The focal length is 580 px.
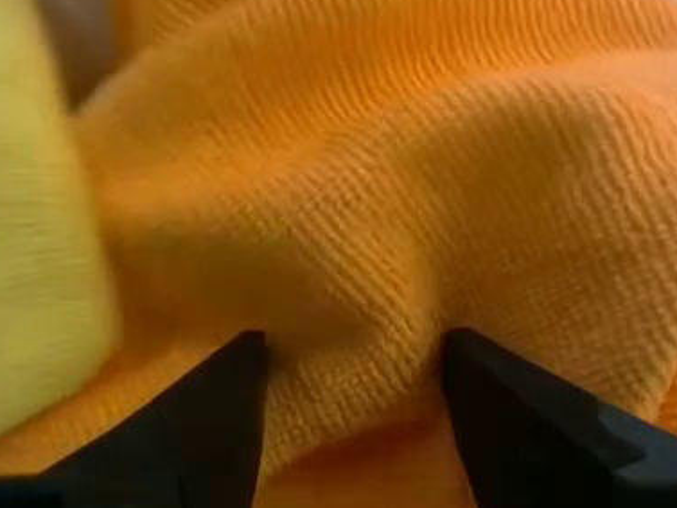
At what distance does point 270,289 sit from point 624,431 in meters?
0.053

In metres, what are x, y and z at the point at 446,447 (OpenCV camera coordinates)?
(0.019, 0.034, 0.103)

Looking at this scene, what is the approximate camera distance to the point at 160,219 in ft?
0.312

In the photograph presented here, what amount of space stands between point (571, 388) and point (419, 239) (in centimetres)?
3.1

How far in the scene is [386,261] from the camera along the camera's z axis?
3.65 inches

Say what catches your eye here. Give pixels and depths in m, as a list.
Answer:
- orange towel [442,164]: 0.095 m

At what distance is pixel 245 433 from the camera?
8.4cm

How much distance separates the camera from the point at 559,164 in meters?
0.090

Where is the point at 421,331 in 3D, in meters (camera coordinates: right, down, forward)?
(0.013, 0.013, 0.096)

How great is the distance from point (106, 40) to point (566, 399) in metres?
0.114

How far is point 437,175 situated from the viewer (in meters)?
0.095

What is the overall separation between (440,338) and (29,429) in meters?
0.071

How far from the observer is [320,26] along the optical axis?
0.318ft

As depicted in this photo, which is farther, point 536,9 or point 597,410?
point 536,9

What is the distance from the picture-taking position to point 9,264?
0.089 metres

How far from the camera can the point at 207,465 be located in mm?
65

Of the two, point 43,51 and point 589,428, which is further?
point 43,51
